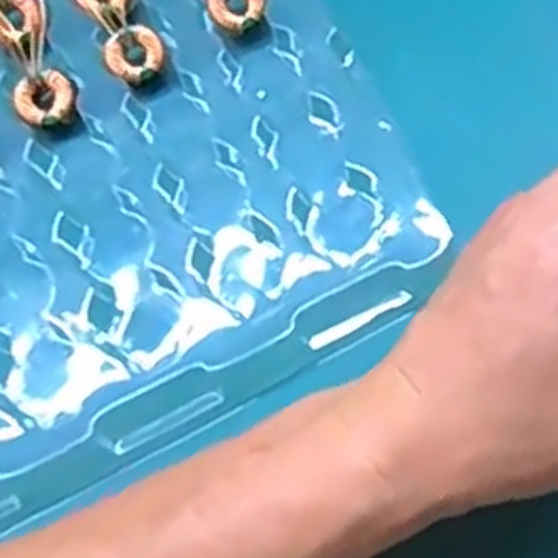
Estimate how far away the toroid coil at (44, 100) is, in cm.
36.4
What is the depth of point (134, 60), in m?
0.365
